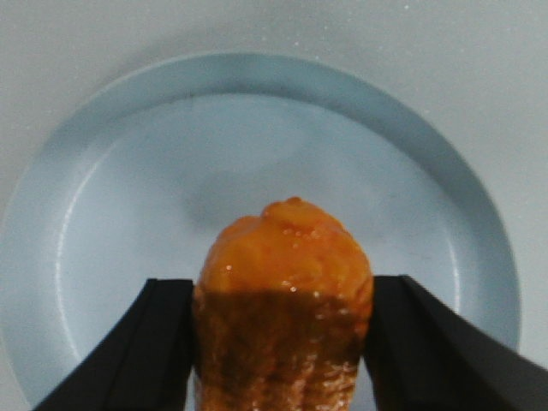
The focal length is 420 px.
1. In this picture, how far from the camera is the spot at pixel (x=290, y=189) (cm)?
15.5
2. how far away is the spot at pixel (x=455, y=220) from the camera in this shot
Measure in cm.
15.2
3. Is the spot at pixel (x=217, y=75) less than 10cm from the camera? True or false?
False.
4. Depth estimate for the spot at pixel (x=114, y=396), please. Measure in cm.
7.2
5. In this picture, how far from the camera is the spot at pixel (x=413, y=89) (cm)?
14.5
